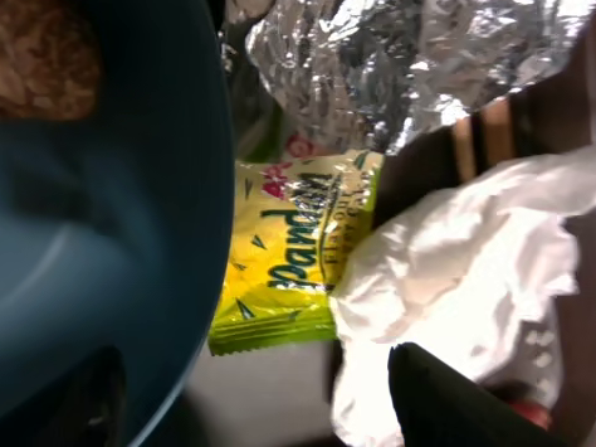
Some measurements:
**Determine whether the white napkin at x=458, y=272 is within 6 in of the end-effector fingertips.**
yes

